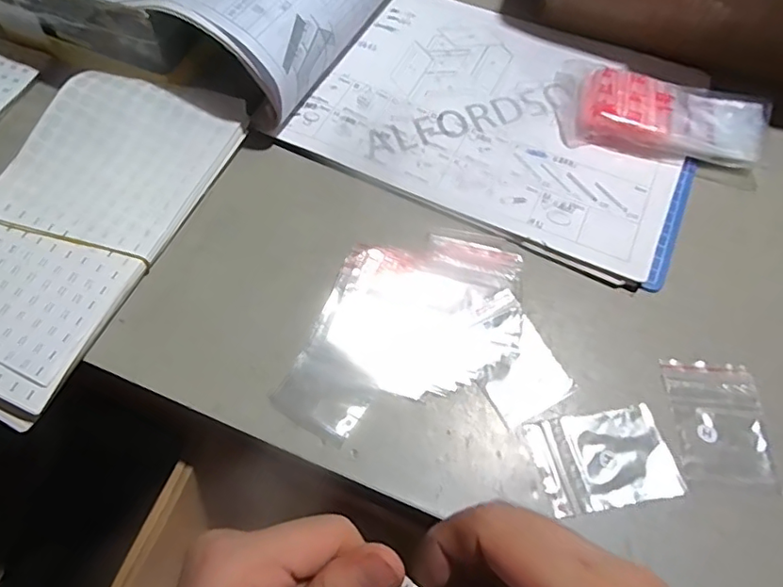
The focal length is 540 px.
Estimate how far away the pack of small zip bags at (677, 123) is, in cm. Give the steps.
Endpoints: (567, 98), (764, 137)
Physical span ~ 14.3 cm
Span in pixels = sqrt((764 - 567)**2 + (137 - 98)**2) = 201 px
Distance = focal length * physical span / span in pixels = 540 * 14.3 / 201 = 38.4 cm
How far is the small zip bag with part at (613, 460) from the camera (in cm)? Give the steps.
Endpoints: (537, 473), (670, 450)
Physical span ~ 7.2 cm
Span in pixels = sqrt((670 - 537)**2 + (473 - 450)**2) = 135 px
Distance = focal length * physical span / span in pixels = 540 * 7.2 / 135 = 28.8 cm
